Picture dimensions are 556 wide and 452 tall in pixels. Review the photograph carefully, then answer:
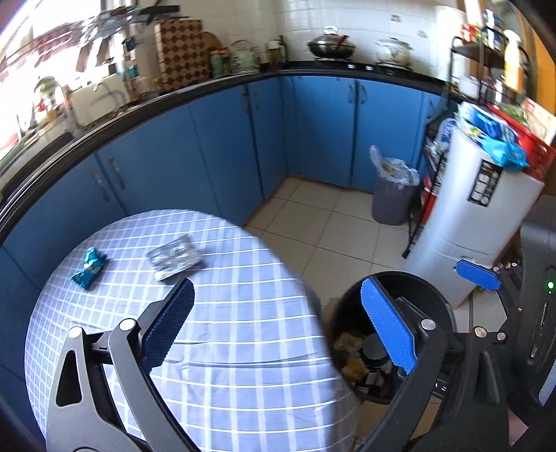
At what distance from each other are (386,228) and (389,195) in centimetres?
20.4

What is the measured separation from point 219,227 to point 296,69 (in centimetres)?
112.2

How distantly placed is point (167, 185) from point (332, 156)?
39.01 inches

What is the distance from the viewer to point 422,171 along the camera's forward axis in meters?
0.941

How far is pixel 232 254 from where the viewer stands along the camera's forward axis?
0.951 ft

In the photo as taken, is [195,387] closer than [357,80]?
Yes

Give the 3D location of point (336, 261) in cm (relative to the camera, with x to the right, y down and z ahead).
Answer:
(28.2, 18.0, 98.9)

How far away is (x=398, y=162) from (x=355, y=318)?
3.225ft

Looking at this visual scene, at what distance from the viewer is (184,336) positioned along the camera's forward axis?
0.672 ft

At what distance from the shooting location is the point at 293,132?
1.287 meters

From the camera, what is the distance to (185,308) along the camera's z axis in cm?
9.4

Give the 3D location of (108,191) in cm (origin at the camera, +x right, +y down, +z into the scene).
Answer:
(-46.9, -9.1, 45.5)

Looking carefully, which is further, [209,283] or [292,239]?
[292,239]

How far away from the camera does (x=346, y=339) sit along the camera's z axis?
0.415 metres

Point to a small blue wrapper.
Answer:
[89,266]

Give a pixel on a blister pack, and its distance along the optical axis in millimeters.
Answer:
[176,257], 274 millimeters

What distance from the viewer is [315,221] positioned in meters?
1.201

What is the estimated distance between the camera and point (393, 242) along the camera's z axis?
1.028m

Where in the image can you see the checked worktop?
[243,313]

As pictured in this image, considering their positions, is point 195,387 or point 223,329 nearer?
point 195,387
